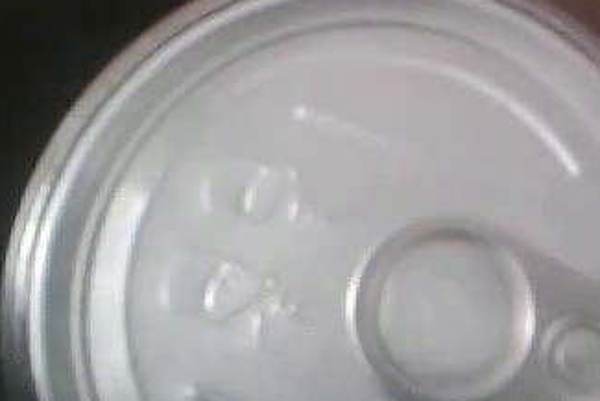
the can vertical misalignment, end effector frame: Up by 15 mm.
